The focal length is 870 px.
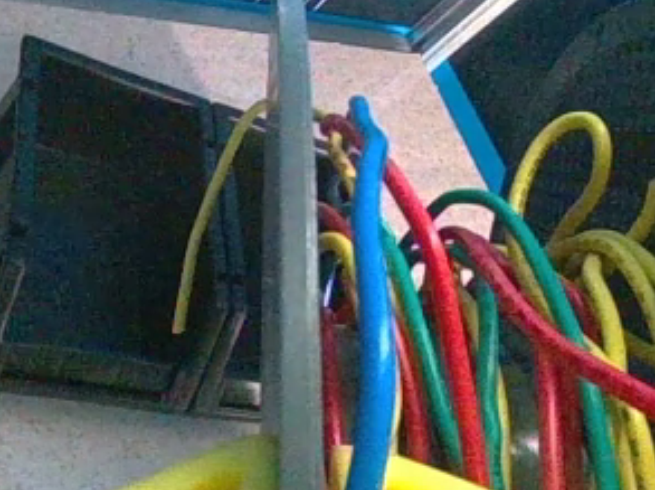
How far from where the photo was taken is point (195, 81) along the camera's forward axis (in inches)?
25.48

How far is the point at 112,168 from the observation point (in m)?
0.545

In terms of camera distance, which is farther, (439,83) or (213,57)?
(439,83)

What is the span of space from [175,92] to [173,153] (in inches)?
1.46

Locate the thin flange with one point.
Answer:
(293, 222)

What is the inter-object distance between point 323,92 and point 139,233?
27.0 cm

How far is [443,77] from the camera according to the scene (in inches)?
36.53

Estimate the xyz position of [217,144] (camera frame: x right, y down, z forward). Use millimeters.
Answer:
(-65, -60, 509)

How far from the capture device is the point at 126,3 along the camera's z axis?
64.9 cm

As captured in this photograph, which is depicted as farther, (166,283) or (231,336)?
(166,283)

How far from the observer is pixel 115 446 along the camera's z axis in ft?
1.537

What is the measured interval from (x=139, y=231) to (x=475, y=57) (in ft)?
1.680

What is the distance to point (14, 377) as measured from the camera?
0.412 metres

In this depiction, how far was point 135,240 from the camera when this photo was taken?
53.4 cm

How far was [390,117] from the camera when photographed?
31.40 inches

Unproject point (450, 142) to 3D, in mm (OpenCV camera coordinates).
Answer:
(119, -101, 846)

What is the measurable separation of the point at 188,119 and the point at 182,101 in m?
0.013
